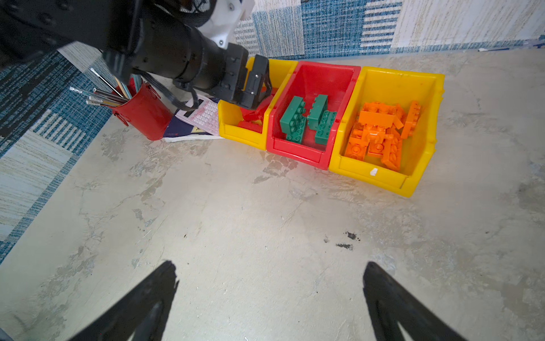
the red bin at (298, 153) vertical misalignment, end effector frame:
5 cm down
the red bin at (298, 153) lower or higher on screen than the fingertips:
Higher
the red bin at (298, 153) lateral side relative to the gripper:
Right
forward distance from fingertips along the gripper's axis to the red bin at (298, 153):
25 cm
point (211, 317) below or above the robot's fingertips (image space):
Below
